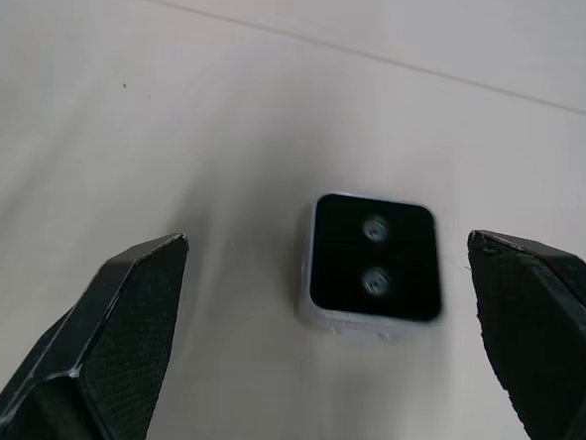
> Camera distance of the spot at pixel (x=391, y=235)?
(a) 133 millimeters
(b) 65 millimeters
a
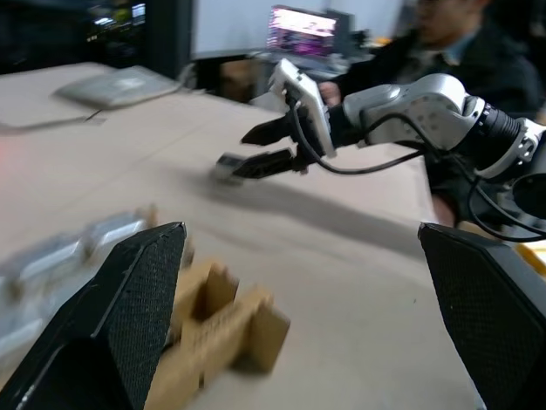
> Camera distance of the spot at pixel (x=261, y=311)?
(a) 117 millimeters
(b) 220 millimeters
b
